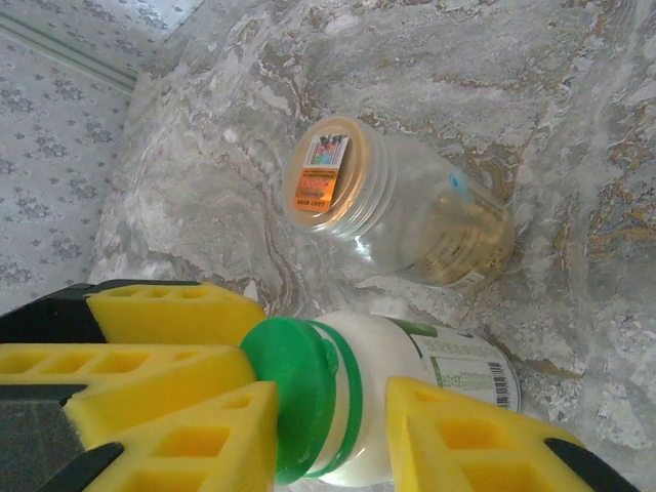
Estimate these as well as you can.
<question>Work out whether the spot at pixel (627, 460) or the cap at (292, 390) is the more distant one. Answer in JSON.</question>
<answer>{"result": "spot at pixel (627, 460)"}</answer>
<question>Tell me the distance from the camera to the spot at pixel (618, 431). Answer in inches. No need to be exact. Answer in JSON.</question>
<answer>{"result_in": 5}</answer>
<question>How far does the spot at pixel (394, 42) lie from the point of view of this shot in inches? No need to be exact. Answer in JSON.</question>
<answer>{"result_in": 10}</answer>
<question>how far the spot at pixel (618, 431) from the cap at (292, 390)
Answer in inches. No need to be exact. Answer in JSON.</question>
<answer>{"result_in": 5}</answer>
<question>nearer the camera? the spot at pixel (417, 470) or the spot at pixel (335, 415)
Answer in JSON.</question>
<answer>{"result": "spot at pixel (417, 470)"}</answer>
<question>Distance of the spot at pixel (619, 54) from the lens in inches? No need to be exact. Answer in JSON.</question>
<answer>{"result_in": 6}</answer>
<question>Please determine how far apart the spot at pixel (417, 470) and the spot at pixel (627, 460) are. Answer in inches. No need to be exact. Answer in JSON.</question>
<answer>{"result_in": 4}</answer>
